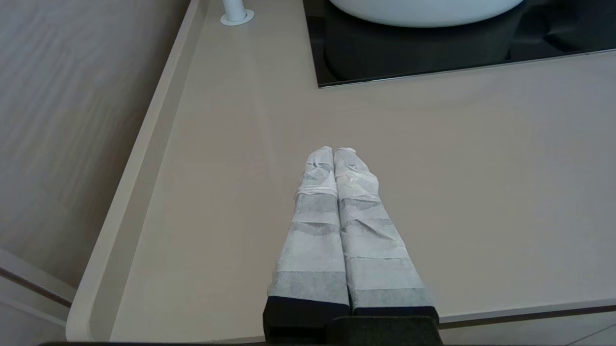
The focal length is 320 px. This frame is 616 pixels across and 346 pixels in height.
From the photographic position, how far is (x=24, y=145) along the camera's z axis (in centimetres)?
24.9

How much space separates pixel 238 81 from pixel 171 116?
0.098m

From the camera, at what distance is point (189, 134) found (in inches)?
14.39

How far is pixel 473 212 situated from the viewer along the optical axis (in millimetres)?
266

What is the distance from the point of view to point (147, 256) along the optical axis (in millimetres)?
275

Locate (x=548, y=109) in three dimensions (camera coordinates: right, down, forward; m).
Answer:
(0.248, -0.066, 0.329)

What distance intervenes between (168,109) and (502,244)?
1.206ft

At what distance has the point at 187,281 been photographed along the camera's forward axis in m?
0.257

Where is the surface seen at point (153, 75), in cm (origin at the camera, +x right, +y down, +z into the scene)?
(-21.5, -13.6, 44.1)

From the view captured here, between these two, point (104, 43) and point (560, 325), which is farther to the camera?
point (104, 43)

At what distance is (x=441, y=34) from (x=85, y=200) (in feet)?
1.524

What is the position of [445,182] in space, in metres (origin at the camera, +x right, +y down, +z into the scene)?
(0.124, 0.009, 0.288)

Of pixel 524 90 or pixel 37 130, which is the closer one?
pixel 37 130

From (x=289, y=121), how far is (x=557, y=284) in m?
0.277

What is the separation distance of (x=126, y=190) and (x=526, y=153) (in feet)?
1.226

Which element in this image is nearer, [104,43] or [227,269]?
[227,269]

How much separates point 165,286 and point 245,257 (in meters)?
0.068

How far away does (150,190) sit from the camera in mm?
316

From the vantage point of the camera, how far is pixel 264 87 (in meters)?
0.405

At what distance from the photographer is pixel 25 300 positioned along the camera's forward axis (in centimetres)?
22.8

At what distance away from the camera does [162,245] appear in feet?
0.919
